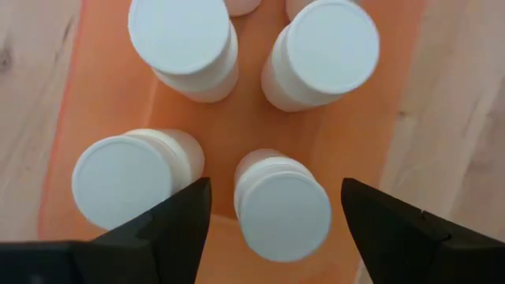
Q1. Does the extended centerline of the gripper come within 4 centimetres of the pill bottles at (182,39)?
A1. no

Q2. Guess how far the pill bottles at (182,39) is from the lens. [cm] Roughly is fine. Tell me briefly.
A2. Depth: 9 centimetres.

